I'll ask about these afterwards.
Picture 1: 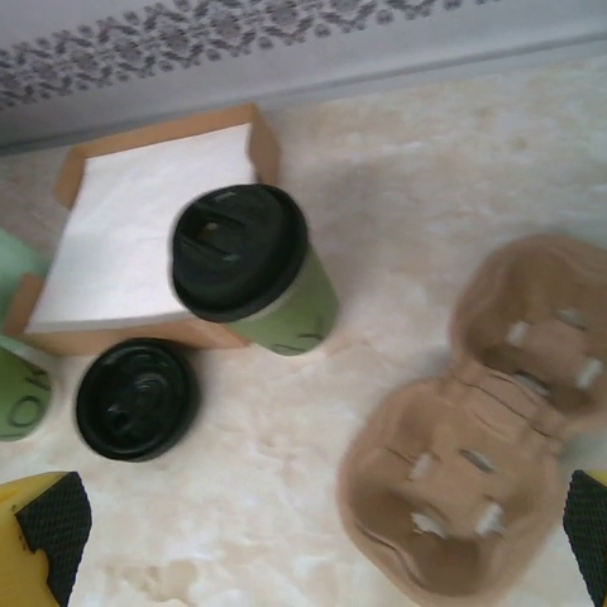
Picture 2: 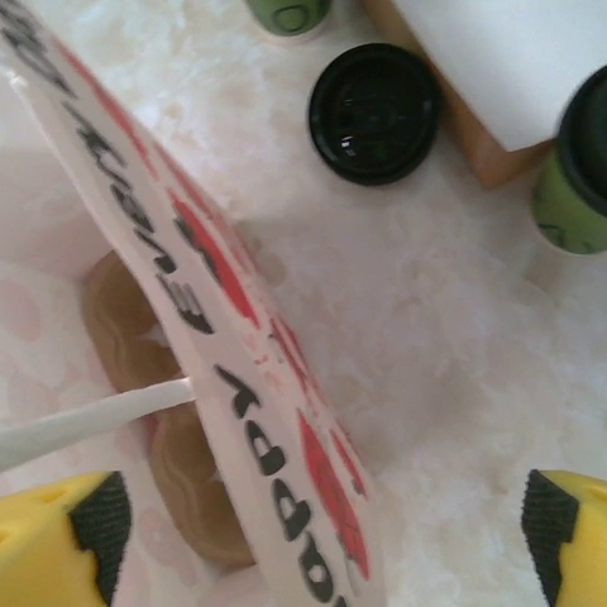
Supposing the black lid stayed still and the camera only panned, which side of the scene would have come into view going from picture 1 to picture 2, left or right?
left
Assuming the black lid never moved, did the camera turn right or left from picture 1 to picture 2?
left
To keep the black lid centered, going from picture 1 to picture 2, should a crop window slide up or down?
up
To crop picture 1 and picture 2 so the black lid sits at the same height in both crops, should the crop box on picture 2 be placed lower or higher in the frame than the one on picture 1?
higher
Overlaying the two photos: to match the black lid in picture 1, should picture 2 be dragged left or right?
left
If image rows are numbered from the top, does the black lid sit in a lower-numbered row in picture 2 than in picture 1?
yes
